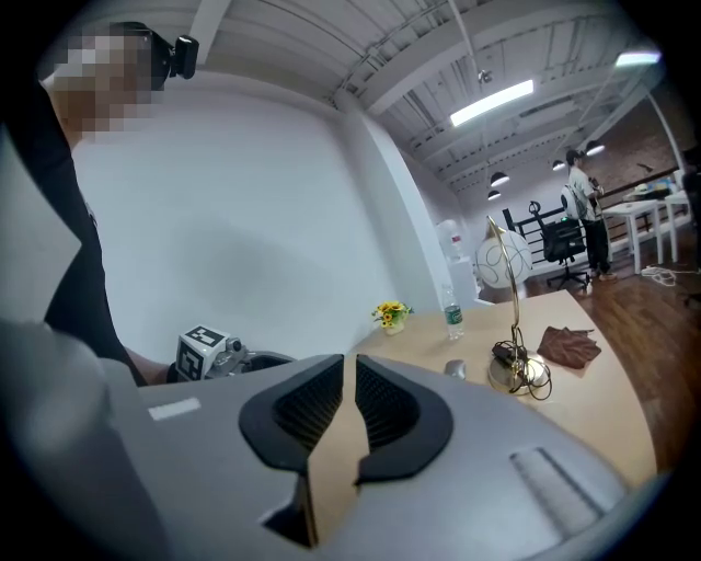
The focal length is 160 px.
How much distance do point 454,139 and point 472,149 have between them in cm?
157.3

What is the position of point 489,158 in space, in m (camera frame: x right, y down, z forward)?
(3.418, -2.955, 2.892)

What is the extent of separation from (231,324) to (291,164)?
0.926m

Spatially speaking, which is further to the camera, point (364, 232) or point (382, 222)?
point (382, 222)

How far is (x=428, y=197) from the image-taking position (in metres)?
2.804

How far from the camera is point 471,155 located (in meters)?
3.158

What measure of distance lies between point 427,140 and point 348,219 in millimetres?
2951

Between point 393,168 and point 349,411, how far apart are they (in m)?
1.575

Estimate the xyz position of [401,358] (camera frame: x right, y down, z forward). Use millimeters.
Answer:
(193, 326, 600)

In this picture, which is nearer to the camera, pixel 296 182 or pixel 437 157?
pixel 296 182

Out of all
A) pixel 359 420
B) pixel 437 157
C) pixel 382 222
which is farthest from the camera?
pixel 437 157

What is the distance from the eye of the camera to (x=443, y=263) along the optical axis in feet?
4.537

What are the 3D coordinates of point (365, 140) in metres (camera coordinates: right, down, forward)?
(0.110, -1.165, 1.187)

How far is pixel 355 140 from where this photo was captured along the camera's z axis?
4.043ft

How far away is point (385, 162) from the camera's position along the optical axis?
1.149 m

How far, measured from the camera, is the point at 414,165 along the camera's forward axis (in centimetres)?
266.9

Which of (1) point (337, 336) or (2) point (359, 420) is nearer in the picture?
(2) point (359, 420)

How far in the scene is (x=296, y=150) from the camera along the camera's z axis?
906mm

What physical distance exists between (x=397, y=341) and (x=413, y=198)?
1165 mm

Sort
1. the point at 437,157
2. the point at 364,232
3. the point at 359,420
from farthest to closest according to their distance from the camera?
the point at 437,157 > the point at 364,232 > the point at 359,420

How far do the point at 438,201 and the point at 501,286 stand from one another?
12.189 ft

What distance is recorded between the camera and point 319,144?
106.2 cm

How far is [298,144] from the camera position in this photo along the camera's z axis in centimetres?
92.9
